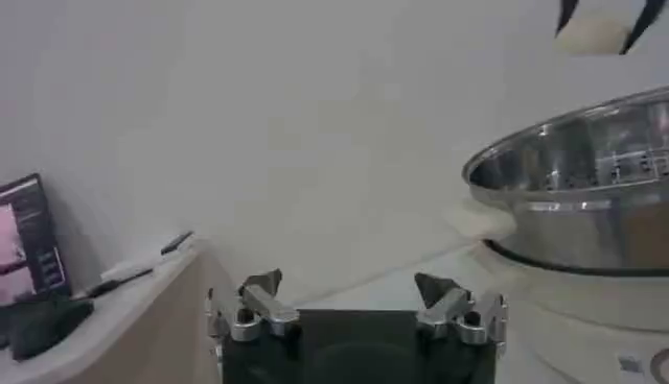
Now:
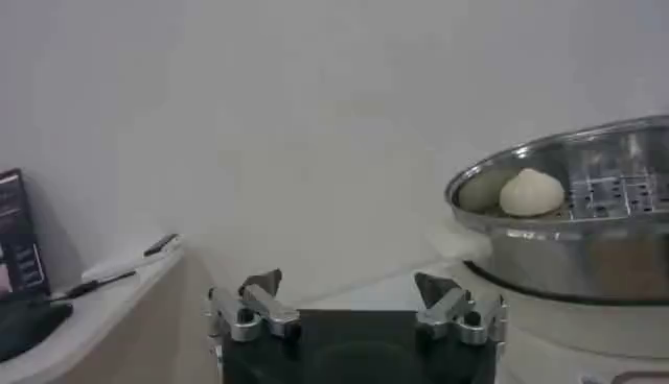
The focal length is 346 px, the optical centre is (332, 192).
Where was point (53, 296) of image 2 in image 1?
[74, 297]
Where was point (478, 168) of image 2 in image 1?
[495, 148]
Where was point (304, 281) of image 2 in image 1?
[321, 275]
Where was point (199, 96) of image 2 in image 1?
[208, 93]
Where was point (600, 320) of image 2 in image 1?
[637, 294]
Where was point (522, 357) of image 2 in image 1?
[551, 339]
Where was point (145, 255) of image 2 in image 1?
[162, 253]
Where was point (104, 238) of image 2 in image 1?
[121, 239]
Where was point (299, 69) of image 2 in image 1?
[307, 60]
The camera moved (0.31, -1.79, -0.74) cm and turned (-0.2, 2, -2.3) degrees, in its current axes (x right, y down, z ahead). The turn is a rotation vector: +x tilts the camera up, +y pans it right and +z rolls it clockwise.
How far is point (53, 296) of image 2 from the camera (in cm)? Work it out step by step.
In image 1: (74, 297)
Lens distortion: small
Without the rotation = (74, 297) rotated by (0.2, -2, 2.3) degrees = (51, 288)
Disparity in y = 288 - 296 = -8 px, too small to triangulate
Estimated depth ≈ 60.1 cm
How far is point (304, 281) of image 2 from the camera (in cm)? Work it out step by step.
In image 1: (321, 275)
Lens distortion: small
Without the rotation = (321, 275) rotated by (0.2, -2, 2.3) degrees = (306, 273)
Disparity in y = 273 - 281 = -8 px, too small to triangulate
Estimated depth ≈ 73.0 cm
